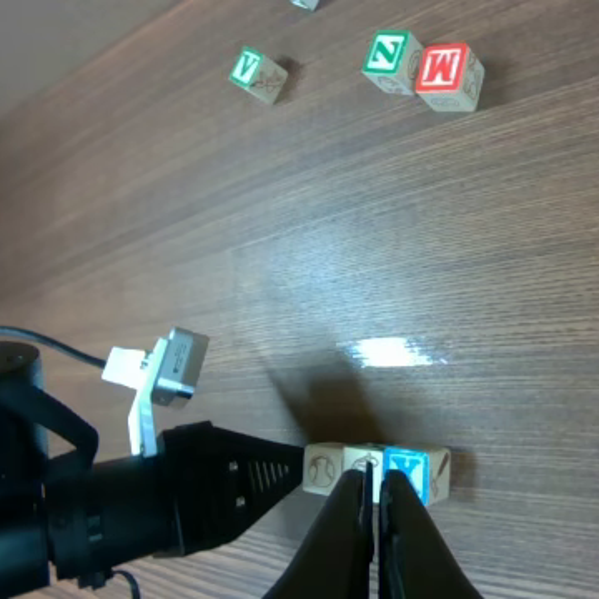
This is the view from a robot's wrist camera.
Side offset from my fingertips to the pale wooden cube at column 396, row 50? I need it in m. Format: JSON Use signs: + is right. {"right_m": 0.013}
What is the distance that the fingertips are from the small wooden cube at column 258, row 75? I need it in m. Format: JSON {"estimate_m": 0.409}
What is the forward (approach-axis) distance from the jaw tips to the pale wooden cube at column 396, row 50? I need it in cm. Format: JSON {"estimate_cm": 31.8}
